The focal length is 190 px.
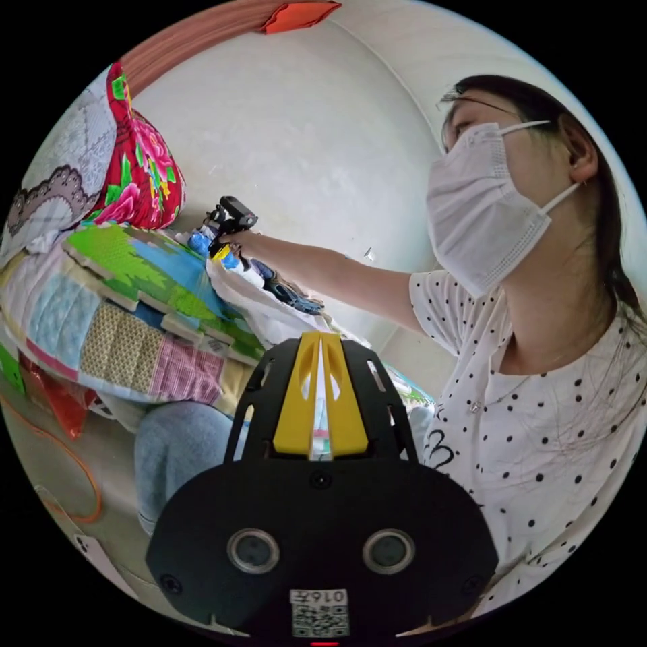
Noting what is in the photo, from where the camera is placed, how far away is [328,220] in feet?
4.29

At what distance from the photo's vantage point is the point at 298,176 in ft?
3.39

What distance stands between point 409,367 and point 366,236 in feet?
5.17

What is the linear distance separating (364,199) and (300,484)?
5.781 feet

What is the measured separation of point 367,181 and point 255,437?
178.6cm

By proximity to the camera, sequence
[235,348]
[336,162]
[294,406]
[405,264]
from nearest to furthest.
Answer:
[294,406] < [235,348] < [336,162] < [405,264]

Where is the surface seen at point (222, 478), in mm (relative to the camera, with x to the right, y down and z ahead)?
(-32, 45, 42)

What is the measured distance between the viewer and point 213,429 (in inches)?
7.00

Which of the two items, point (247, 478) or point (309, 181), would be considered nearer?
point (247, 478)

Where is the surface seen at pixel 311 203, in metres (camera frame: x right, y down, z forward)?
(-0.105, -0.905, 1.180)

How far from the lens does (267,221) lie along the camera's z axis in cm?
109.8

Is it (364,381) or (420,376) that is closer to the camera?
(364,381)

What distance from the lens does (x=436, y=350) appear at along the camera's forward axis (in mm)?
2052

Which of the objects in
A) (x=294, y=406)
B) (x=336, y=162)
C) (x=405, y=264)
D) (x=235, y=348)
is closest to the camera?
(x=294, y=406)

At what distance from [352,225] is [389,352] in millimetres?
1646

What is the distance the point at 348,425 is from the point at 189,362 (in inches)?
8.05

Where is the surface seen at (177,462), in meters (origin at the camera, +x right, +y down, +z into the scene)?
(-0.141, 0.126, 0.119)

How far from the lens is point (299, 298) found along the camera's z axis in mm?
1007

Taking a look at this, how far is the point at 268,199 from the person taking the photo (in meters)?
1.03

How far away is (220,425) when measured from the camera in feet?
0.63

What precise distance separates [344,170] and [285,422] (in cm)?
164.7

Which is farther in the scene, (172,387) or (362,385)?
(172,387)

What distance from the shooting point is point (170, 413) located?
158 mm
